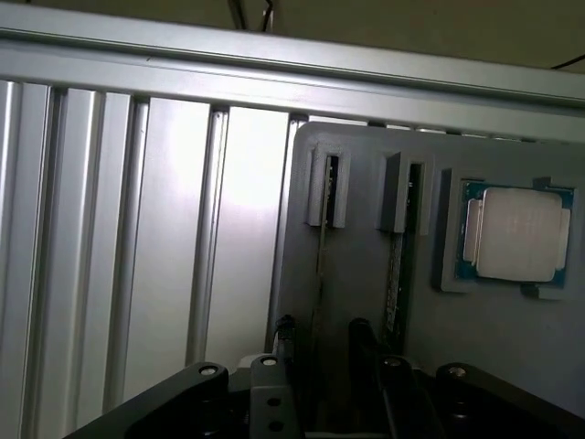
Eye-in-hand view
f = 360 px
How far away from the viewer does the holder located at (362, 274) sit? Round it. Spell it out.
seventeen centimetres
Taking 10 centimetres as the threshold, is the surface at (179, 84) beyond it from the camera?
yes
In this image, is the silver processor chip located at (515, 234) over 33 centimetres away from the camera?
no
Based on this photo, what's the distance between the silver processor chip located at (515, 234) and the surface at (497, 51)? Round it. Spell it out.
one hundred eleven centimetres
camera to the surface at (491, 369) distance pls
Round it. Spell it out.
eighteen centimetres
